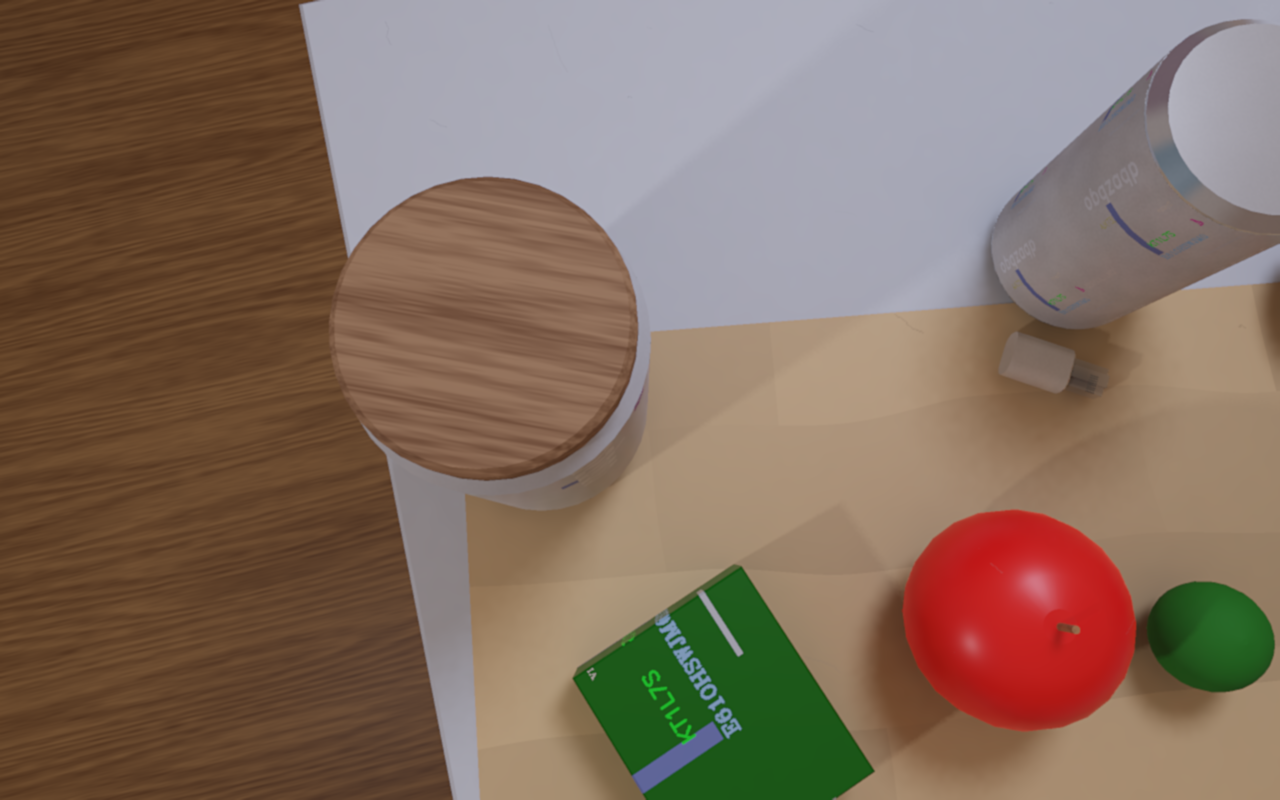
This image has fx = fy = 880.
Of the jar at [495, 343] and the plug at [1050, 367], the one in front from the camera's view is the jar.
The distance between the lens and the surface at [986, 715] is 11.6 in.
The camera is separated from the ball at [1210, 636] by 12.2 in.
